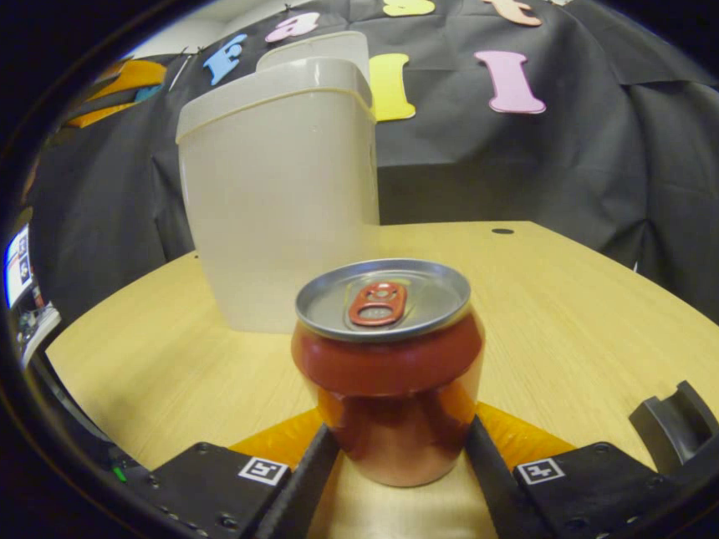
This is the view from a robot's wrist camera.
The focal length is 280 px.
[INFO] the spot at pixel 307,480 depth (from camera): 67 millimeters
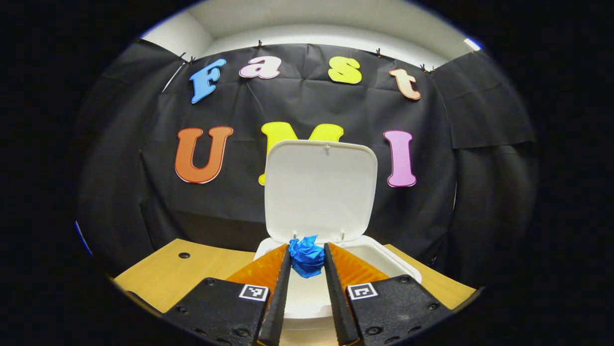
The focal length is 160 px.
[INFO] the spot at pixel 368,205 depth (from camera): 256 millimeters
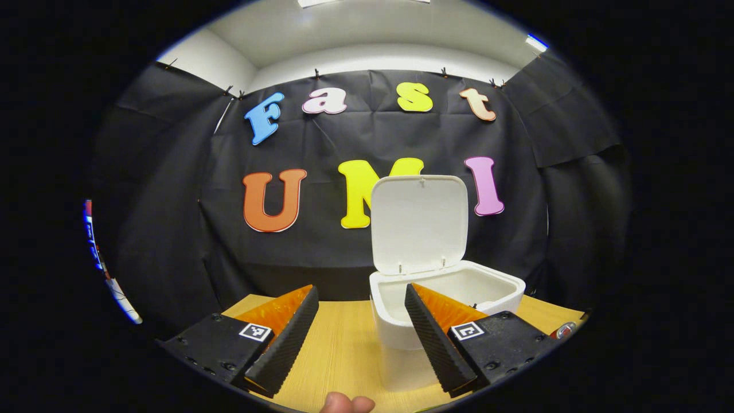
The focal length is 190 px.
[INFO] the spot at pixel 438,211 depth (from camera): 302 millimeters
